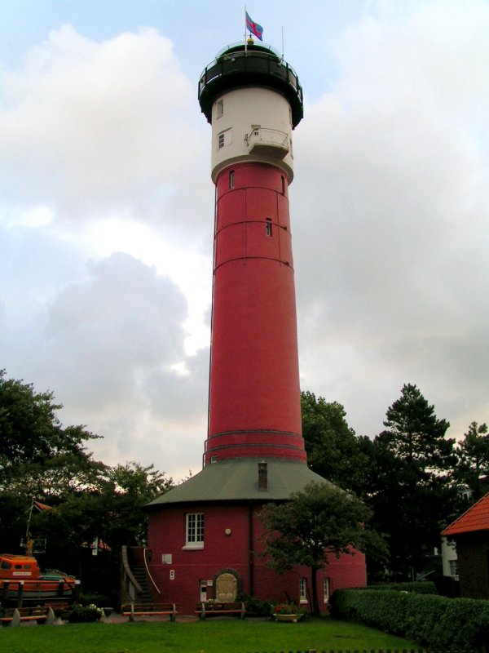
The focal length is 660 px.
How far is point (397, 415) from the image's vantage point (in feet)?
152

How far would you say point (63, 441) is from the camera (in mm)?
40594

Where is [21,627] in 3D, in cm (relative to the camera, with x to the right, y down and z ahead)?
(-694, 935, 2066)

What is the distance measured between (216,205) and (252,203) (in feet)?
8.76

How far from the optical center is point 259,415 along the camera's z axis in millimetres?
30875

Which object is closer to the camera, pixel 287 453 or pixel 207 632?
pixel 207 632

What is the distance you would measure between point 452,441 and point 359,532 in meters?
23.5

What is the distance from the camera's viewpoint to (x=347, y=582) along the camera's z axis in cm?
2836

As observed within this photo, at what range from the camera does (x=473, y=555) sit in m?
23.2

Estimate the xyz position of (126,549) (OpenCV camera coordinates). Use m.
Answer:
(-5.36, 10.14, 30.19)

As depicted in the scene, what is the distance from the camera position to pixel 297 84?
1468 inches

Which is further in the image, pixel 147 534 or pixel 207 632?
pixel 147 534

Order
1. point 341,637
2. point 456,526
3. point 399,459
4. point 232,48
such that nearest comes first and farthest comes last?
point 341,637, point 456,526, point 232,48, point 399,459

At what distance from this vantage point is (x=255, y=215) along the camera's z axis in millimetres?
33812

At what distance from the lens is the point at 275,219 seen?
3428 cm

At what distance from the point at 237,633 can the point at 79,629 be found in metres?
4.86

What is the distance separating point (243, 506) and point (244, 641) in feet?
32.3

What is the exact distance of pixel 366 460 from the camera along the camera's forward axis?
42.8m

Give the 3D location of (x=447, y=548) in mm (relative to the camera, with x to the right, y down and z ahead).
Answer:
(17236, 18900, 56469)

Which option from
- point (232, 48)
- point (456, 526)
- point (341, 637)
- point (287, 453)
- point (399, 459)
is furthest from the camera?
point (399, 459)

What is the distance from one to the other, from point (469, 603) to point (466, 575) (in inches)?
351

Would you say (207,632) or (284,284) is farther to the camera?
(284,284)

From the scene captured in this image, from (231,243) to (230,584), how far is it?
16.3 meters
